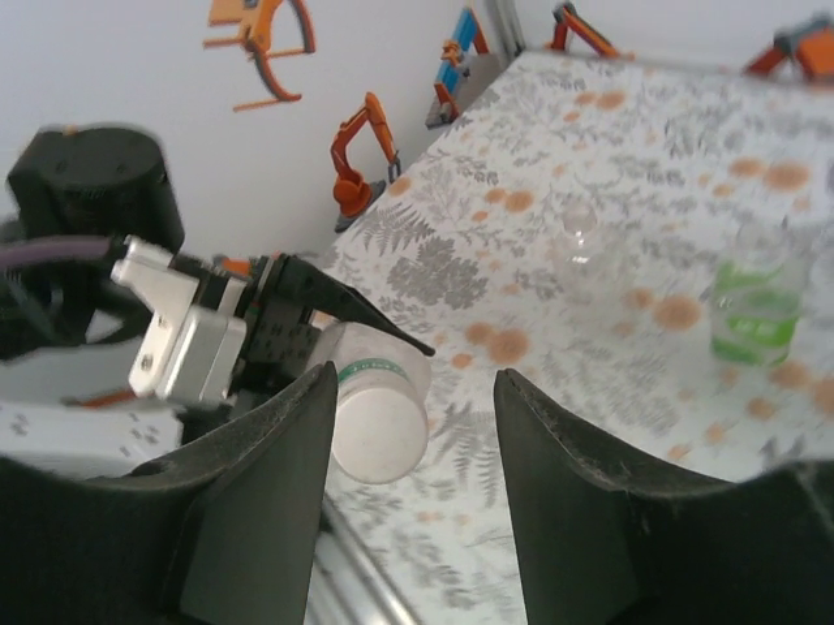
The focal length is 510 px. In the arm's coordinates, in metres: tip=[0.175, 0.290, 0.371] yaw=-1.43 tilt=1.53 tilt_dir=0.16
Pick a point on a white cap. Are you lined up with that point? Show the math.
White cap: at (381, 435)
Where the gripper would land if it went straight down: (614, 581)
Error right in the image: about -0.034 m
Error up in the image: about 0.004 m
Image right, in the arm's axes = (cos(yaw), sin(yaw)) = (cos(-1.43), sin(-1.43)) = (0.140, -0.990)
Image up, in the arm's axes = (-sin(yaw), cos(yaw)) = (0.990, 0.140)
Move = error right * image right + error up * image up = -0.034 * (0.140, -0.990) + 0.004 * (0.990, 0.140) = (-0.001, 0.034) m
Target = tip + move = (0.175, 0.290) + (-0.001, 0.034) = (0.174, 0.324) m
Distance to move = sqrt((-0.001)^2 + 0.034^2) = 0.034 m
Lined up (within 0.02 m)? 0.034 >= 0.02, so no
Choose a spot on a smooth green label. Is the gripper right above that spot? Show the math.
Smooth green label: at (369, 363)
Where the gripper would land if it went straight down: (614, 581)
Error right in the image: about -0.047 m
Error up in the image: about 0.043 m
Image right, in the arm's axes = (cos(yaw), sin(yaw)) = (cos(-1.43), sin(-1.43)) = (0.140, -0.990)
Image up, in the arm's axes = (-sin(yaw), cos(yaw)) = (0.990, 0.140)
Move = error right * image right + error up * image up = -0.047 * (0.140, -0.990) + 0.043 * (0.990, 0.140) = (0.036, 0.053) m
Target = tip + move = (0.175, 0.290) + (0.036, 0.053) = (0.211, 0.343) m
Distance to move = sqrt(0.036^2 + 0.053^2) = 0.064 m
Lined up (within 0.02 m)? 0.064 >= 0.02, so no
